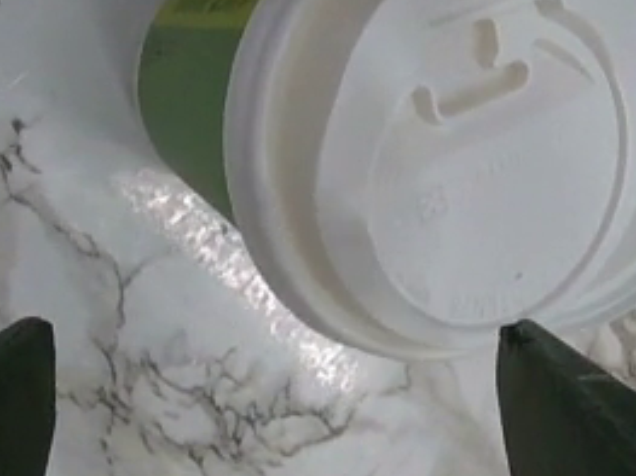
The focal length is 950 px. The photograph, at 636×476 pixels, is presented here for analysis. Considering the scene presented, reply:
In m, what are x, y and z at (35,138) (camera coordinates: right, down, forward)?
(-0.074, -0.026, 0.246)

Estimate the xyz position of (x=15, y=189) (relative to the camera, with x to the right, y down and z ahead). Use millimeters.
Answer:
(-79, -13, 247)

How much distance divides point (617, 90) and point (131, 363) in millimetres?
161

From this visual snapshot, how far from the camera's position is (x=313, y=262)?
16.3 cm

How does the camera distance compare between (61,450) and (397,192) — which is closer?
(397,192)

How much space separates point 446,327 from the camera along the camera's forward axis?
0.177 m

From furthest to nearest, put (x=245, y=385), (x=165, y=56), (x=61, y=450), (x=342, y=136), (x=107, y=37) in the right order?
(x=245, y=385) > (x=61, y=450) > (x=107, y=37) > (x=165, y=56) > (x=342, y=136)

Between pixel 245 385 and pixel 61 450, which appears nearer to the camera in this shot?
pixel 61 450

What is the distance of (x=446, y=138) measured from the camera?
16.2cm

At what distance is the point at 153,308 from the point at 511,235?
0.130 m

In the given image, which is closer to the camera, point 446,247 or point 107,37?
point 446,247

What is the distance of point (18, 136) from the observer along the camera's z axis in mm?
244

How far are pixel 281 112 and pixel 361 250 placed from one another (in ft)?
0.090

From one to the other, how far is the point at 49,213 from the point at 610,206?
0.477ft

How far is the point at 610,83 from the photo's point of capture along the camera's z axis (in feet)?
0.581

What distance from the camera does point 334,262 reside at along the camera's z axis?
161mm

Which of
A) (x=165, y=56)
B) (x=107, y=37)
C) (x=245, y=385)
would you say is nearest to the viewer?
(x=165, y=56)

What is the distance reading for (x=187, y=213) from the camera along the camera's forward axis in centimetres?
27.2

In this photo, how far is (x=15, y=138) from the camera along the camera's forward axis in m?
0.244

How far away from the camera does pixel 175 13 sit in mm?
230

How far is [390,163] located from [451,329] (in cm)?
3.7

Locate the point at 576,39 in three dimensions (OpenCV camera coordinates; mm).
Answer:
(46, -36, 169)

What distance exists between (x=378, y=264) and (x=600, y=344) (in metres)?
0.231
